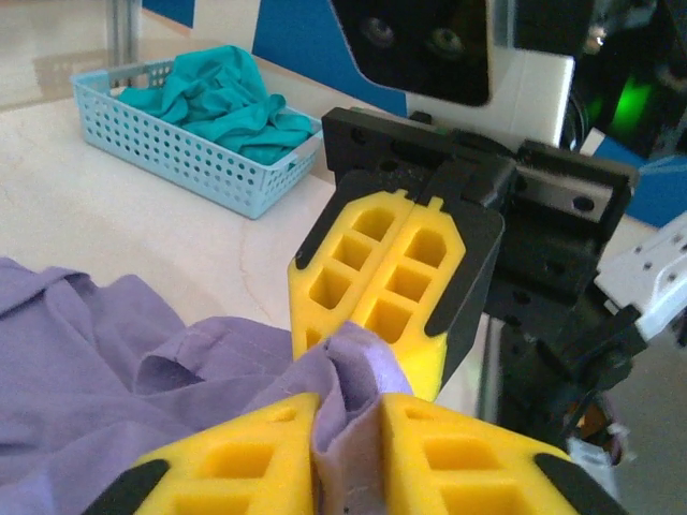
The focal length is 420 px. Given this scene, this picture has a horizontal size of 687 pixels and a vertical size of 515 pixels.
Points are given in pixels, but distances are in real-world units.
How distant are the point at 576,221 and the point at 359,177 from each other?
6.8cm

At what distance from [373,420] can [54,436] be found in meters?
0.252

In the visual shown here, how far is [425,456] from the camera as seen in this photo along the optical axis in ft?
0.227

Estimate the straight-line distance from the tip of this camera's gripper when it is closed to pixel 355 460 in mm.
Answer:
17

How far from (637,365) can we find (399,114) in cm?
48.1

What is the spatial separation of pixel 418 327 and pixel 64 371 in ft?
0.915

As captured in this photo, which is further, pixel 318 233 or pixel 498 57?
pixel 318 233

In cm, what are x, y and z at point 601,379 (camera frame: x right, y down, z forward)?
(21.4, 10.2, 34.8)

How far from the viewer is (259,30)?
65.5 cm

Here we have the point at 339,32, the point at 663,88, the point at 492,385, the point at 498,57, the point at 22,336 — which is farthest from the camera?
the point at 339,32

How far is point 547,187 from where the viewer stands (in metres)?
0.126

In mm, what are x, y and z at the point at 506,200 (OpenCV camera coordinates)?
(49, -17, 127)

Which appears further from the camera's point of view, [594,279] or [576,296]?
[594,279]

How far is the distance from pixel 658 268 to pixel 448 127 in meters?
0.296

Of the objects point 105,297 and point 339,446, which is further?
point 105,297

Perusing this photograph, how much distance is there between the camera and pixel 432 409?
81mm

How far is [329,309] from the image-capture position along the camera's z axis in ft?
0.379

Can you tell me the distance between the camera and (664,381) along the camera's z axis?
0.543 meters

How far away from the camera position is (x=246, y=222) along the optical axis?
538 millimetres

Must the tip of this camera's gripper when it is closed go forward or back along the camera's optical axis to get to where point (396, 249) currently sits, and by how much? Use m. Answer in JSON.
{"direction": "forward", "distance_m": 0.023}

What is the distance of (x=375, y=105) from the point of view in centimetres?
65.2

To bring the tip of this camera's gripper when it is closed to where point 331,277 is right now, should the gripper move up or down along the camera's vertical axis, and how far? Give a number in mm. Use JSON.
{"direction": "up", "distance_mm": 29}

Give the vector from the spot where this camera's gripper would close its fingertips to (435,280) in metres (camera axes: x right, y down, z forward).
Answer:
(0.022, -0.029, 0.017)

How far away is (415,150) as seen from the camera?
13.4 cm

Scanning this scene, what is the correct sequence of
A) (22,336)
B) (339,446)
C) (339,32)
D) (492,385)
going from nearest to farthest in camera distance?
(339,446)
(22,336)
(492,385)
(339,32)

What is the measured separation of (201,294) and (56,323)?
5.40 inches

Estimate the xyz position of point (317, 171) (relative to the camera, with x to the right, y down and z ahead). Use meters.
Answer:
(-0.045, -0.143, 0.703)
